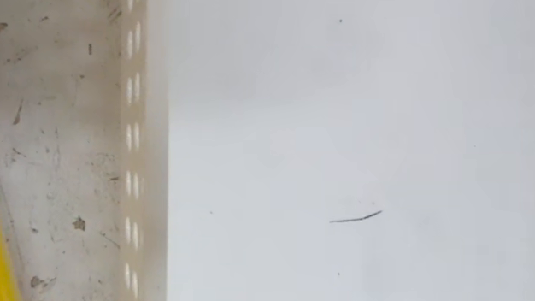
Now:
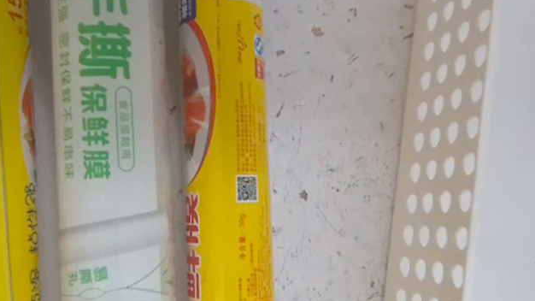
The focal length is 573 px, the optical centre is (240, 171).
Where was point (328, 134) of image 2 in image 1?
[99, 131]
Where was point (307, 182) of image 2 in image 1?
[81, 205]
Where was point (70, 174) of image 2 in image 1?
out of view
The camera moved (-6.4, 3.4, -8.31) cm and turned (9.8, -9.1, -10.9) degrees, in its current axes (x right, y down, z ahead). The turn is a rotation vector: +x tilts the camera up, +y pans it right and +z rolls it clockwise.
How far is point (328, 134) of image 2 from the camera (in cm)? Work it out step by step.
In image 1: (99, 131)
Lens distortion: small
Without the rotation = (99, 131) rotated by (-9.8, 9.1, 10.9) degrees = (193, 212)
Shift in x = 193 - 328 = -135 px
Pixels from centre = 193 - 240 = -47 px
Depth = (focal length · move right - pixels from centre · move ahead) / shift = (573 · (-6.4) - (-47) · (-8.31)) / (-135) = (-3667.2 - 390.57) / (-135) = -4057.77 / (-135) = 30.1 cm
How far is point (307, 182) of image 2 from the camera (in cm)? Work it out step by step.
In image 1: (81, 205)
Lens distortion: small
Without the rotation = (81, 205) rotated by (-9.8, 9.1, 10.9) degrees = (160, 280)
Shift in x = 160 - 307 = -147 px
Pixels from centre = 160 - 240 = -80 px
Depth = (focal length · move right - pixels from centre · move ahead) / shift = (573 · (-6.4) - (-80) · (-8.31)) / (-147) = (-3667.2 - 664.8) / (-147) = -4332 / (-147) = 29.5 cm
